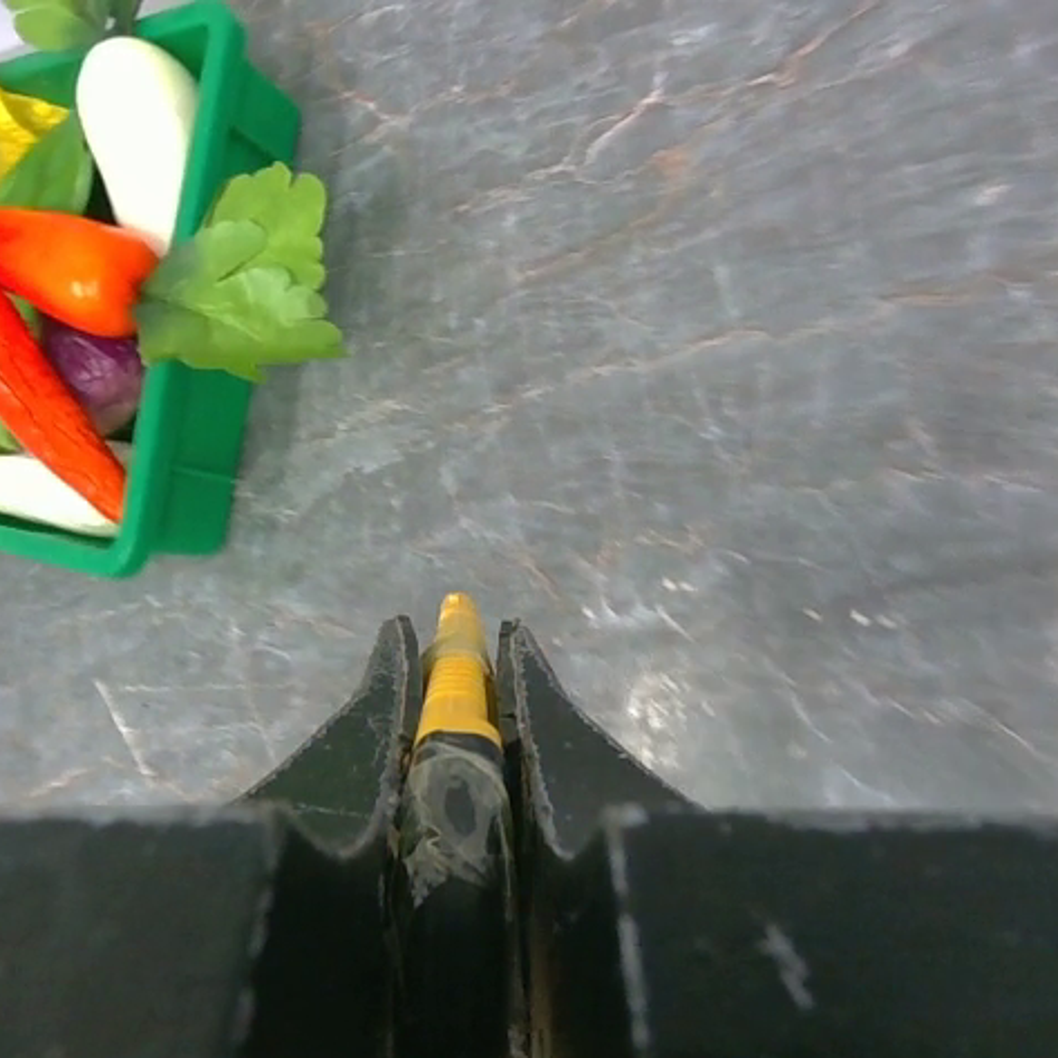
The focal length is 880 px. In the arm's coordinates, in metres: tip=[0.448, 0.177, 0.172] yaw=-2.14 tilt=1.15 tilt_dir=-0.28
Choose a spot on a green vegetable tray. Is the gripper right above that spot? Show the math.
Green vegetable tray: at (191, 423)
Where the gripper would land: (733, 667)
Error right in the image ≈ -0.211 m
Error up in the image ≈ 0.107 m
Image right, in the arm's axes = (cos(yaw), sin(yaw)) = (cos(-2.14), sin(-2.14)) = (-0.539, -0.842)
Image up, in the arm's axes = (-sin(yaw), cos(yaw)) = (0.842, -0.539)
Move = error right · image right + error up · image up = -0.211 · (-0.539, -0.842) + 0.107 · (0.842, -0.539) = (0.204, 0.120) m
Target = tip + move = (0.448, 0.177) + (0.204, 0.120) = (0.652, 0.297) m
Length of the move = √(0.204² + 0.120²) = 0.237 m
Lined up (within 0.02 m)? 0.237 ≥ 0.02, so no
